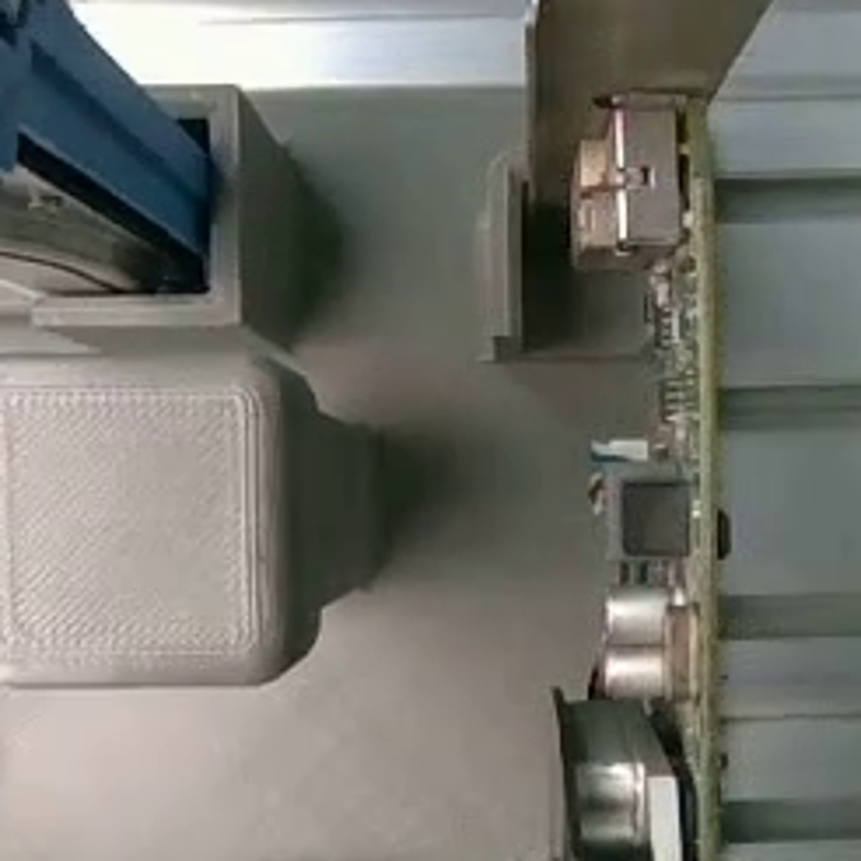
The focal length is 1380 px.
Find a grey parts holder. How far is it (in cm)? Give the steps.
Position in the image: (166, 505)
Edges: (171, 355), (171, 684)
Apparent span = 684 - 355 = 329 px
Physical span ≈ 2.8 cm
Distance = focal length × physical span / apparent span = 1380 × 2.8 / 329 = 11.7 cm
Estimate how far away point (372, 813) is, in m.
0.260
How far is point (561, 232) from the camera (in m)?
0.245
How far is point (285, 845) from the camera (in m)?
0.259
